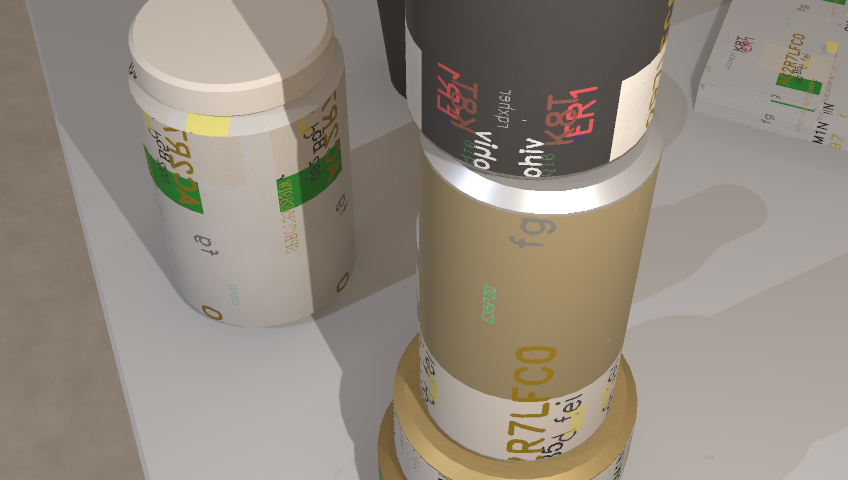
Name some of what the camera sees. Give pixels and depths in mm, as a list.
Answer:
- jar [247,152]: 426 mm

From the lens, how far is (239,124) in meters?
0.420

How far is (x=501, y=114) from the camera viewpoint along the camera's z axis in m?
0.274

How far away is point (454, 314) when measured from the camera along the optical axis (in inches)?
13.10

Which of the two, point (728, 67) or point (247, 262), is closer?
point (247, 262)

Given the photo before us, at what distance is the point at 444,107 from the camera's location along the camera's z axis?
28.3 centimetres

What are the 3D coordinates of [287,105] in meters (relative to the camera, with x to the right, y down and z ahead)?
(-0.050, -0.050, 0.425)

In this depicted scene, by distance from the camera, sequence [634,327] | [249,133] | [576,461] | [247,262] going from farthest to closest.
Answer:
[634,327], [247,262], [249,133], [576,461]

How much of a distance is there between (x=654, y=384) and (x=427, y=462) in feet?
0.464

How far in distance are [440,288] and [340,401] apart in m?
0.162

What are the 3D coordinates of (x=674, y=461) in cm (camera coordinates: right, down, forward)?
(10.0, 8.8, 46.0)

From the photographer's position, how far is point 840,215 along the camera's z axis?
0.554 metres

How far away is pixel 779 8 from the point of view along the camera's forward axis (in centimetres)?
63.4

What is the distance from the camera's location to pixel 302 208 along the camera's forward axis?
458mm

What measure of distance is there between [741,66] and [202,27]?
299mm

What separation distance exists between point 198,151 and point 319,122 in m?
0.046

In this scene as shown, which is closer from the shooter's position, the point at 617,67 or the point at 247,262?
the point at 617,67

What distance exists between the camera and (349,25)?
2.161 ft
